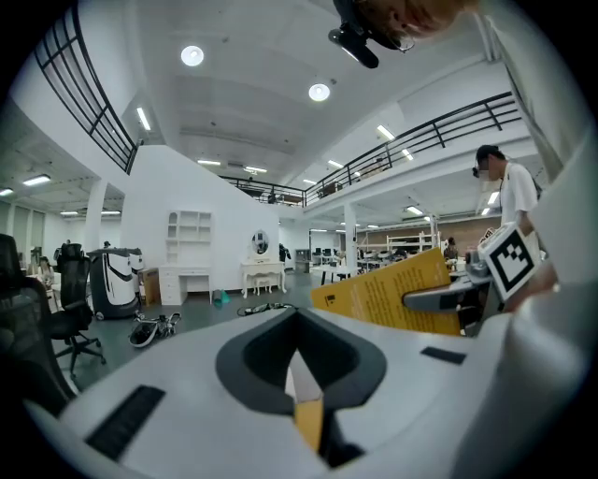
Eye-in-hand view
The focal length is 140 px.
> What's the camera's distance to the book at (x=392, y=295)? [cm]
about 17.6 centimetres
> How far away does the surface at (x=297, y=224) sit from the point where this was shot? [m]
about 6.907 metres
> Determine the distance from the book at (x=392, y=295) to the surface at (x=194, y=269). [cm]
about 283.9 centimetres
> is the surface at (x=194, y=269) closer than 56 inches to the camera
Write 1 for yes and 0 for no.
0
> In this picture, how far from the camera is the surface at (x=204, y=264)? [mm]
about 2617 millimetres
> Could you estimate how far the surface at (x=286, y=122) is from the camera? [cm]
about 435.1 centimetres
